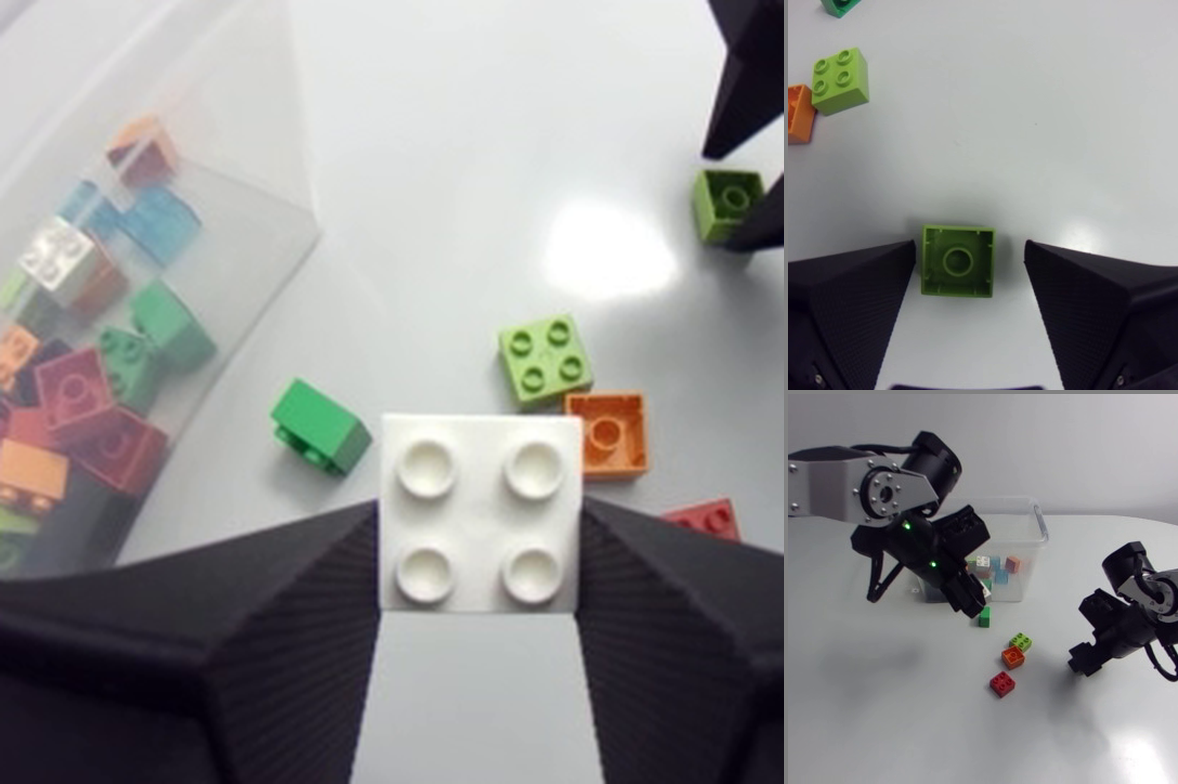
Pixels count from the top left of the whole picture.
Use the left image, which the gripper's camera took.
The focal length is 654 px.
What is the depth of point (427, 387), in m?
0.279
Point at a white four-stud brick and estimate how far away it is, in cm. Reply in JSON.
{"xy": [483, 497], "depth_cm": 10.1}
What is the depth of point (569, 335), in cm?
26.5
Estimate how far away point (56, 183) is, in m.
0.126
